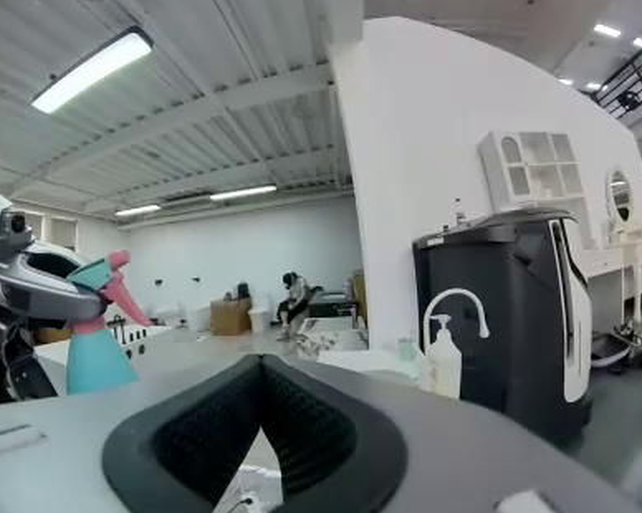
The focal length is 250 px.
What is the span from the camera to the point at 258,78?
1893 millimetres

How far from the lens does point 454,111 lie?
2.259 meters

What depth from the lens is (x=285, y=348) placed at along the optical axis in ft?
12.490

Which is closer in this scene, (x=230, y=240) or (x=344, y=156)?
(x=344, y=156)

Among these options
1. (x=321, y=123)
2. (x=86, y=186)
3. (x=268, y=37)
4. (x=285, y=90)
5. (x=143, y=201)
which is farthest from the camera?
(x=143, y=201)

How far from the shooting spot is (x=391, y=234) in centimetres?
134.9

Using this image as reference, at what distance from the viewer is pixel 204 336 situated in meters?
4.309

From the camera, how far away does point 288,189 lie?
16.157ft

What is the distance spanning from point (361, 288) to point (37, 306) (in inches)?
98.35

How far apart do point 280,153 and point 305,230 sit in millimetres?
1849

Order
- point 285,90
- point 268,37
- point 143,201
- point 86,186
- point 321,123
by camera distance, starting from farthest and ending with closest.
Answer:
point 143,201 > point 86,186 > point 321,123 > point 285,90 > point 268,37

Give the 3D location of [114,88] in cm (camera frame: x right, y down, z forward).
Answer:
(-176.7, -149.6, 143.7)

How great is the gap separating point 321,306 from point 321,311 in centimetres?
5.0

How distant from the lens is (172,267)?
16.636ft

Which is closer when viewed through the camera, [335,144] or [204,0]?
[204,0]

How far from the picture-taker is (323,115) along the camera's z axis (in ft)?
8.818

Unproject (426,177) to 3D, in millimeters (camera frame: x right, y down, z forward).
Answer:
(993, -703, 2250)

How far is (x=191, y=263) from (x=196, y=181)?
2115mm

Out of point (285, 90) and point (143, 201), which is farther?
point (143, 201)

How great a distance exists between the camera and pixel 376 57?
89.78 inches

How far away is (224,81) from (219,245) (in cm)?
375.9

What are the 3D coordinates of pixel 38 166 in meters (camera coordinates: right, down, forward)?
(-3.981, -1.236, 2.023)

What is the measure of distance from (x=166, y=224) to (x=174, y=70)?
445.2 centimetres
